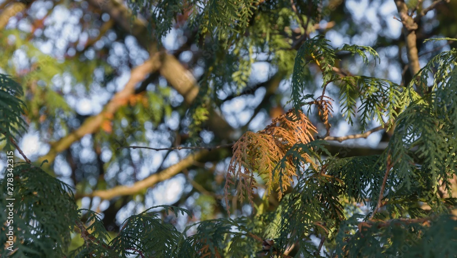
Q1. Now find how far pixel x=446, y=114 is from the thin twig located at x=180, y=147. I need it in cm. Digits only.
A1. 32.8

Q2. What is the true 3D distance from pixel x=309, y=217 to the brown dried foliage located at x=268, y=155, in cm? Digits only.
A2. 7.6

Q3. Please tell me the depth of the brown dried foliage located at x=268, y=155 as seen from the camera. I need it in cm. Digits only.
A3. 66.2

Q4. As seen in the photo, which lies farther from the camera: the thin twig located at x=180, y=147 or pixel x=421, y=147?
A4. thin twig located at x=180, y=147

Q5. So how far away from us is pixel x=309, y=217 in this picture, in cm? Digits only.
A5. 63.6

